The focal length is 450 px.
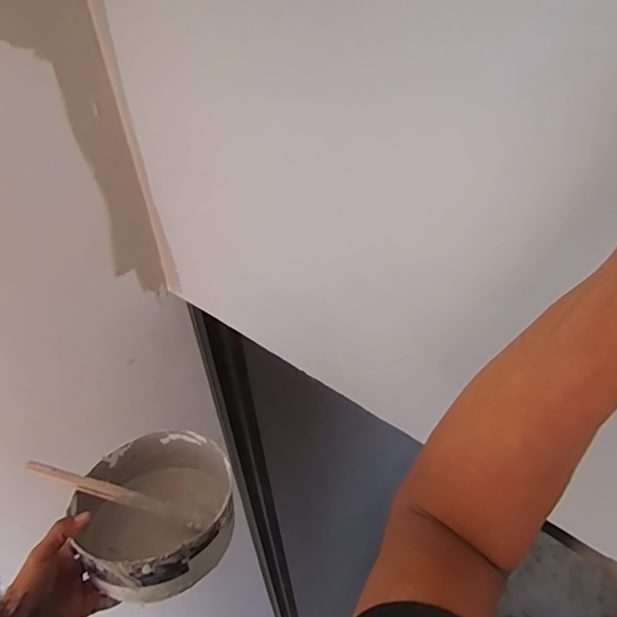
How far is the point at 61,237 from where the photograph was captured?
622 millimetres

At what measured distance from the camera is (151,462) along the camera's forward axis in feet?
1.985

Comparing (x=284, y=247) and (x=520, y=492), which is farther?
(x=284, y=247)

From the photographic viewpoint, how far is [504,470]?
0.263 m

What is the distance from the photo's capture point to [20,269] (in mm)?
611

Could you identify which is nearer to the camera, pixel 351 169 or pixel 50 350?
pixel 351 169

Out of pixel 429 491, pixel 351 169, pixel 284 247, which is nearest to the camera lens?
pixel 429 491

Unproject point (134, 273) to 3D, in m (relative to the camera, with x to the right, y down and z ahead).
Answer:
(-0.280, -0.056, 0.723)

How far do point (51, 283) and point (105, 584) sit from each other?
403 mm

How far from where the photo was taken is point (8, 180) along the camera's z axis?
20.93 inches

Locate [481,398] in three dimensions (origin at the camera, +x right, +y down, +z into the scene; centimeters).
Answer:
(10.5, 5.4, 27.1)

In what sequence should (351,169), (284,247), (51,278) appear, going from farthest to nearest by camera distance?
(51,278) → (284,247) → (351,169)

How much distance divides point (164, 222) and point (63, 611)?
1.642 ft

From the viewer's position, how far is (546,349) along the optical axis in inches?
9.14

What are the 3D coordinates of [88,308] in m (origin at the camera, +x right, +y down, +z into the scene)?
(-0.344, 0.000, 0.702)

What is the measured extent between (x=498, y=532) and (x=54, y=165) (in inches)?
23.59

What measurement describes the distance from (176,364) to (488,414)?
65.7 centimetres

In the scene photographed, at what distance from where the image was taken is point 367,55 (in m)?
0.344

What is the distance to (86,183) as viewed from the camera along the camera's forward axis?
593 mm

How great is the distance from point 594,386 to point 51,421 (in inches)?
30.47

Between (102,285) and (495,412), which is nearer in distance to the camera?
(495,412)

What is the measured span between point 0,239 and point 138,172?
7.91 inches

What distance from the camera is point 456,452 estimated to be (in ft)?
0.923
